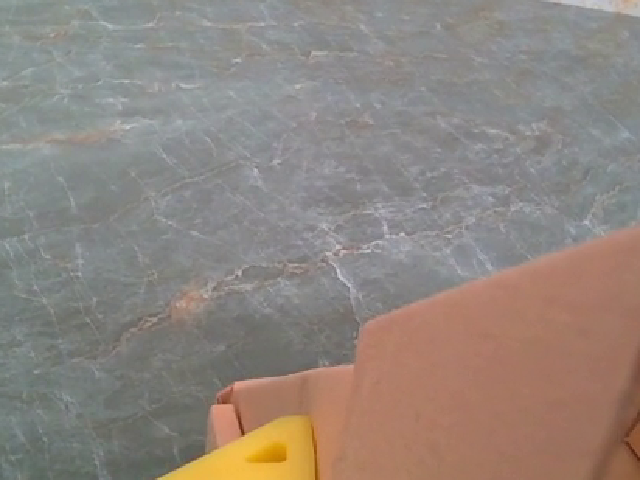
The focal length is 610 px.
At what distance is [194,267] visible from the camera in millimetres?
226

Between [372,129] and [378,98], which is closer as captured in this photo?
[372,129]

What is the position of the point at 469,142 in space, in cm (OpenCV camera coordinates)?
(8.3, -5.4, 33.9)

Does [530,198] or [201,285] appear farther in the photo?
[530,198]

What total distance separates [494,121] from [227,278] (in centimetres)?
21.2

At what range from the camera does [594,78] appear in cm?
44.8

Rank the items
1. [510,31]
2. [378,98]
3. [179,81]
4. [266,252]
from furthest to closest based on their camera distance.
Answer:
[510,31], [378,98], [179,81], [266,252]

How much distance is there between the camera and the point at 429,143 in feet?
1.078

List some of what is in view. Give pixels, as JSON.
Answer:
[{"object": "paper box", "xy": [507, 387]}]

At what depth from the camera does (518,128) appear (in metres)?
0.364

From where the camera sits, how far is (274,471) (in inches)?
3.02

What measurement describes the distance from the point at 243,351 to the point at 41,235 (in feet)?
0.282

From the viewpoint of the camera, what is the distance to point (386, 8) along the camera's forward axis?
446 mm

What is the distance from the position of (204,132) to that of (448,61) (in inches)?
7.79

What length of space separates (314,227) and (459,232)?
6.9 centimetres

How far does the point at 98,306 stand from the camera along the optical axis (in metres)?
0.204

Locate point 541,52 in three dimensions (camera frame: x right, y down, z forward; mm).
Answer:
(167, -142, 458)

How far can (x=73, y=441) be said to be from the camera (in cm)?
17.0
